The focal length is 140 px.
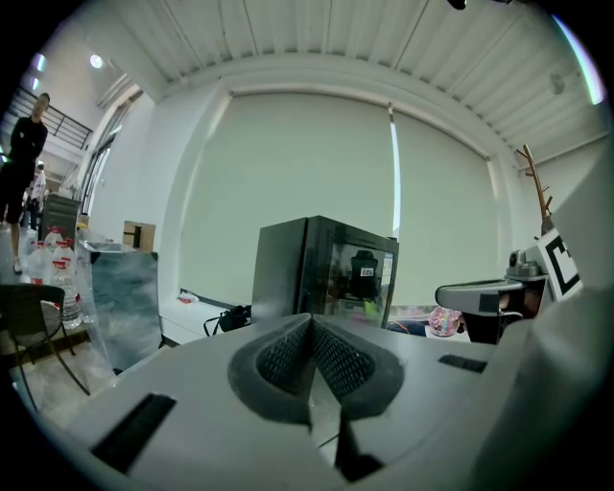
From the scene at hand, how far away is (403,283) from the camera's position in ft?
3.315

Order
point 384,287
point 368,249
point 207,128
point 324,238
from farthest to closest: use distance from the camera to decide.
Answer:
1. point 207,128
2. point 384,287
3. point 368,249
4. point 324,238

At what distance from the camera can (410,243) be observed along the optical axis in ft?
3.361

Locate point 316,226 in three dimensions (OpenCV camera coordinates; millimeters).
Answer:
(13, -28, 273)

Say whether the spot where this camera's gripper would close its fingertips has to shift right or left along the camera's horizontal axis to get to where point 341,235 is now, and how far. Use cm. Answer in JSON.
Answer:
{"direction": "right", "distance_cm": 6.0}

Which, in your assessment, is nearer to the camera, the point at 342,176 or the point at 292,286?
the point at 292,286

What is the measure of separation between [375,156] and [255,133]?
1065mm

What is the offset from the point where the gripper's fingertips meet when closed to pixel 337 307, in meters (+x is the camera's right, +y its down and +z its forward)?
(0.056, 0.095, 0.198)

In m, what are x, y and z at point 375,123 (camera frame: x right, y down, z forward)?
(0.633, -1.131, 1.081)

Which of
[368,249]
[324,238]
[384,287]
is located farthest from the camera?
[384,287]

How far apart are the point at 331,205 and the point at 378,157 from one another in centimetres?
61.6

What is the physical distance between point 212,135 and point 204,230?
0.953 metres

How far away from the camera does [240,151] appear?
1.065 metres

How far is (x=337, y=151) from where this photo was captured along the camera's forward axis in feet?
3.493

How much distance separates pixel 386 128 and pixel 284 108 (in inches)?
38.93

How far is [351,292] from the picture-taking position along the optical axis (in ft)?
1.092

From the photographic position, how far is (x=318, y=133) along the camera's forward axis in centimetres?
107.3

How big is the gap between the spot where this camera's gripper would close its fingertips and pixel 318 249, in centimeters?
16.5

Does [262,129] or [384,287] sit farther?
[262,129]

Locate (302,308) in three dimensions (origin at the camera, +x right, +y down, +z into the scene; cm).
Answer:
(-1.3, 13.3, 27.3)

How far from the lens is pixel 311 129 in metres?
1.075

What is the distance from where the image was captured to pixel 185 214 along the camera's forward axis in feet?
3.385

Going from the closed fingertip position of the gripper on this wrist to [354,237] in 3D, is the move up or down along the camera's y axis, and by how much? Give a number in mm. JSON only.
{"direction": "up", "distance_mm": 64}

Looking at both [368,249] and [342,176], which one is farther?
[342,176]

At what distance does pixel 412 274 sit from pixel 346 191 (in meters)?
0.848

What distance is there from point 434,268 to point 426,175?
2.766ft

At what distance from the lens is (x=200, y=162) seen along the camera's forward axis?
3.466ft
